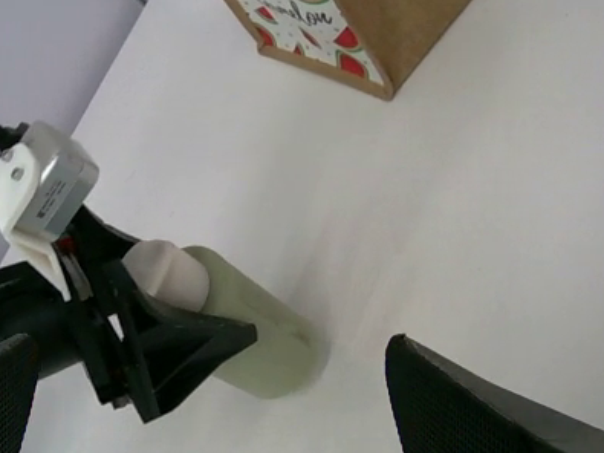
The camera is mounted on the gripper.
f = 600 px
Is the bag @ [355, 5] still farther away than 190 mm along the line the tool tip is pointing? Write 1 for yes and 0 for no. 1
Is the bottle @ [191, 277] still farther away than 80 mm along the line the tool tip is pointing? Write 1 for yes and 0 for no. 1
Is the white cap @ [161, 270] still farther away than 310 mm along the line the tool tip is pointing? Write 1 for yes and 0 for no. 0
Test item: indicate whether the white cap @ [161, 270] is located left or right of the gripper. Left
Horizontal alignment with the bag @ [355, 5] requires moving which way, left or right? Right
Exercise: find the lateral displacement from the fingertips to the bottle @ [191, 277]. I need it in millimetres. Left by 14 mm
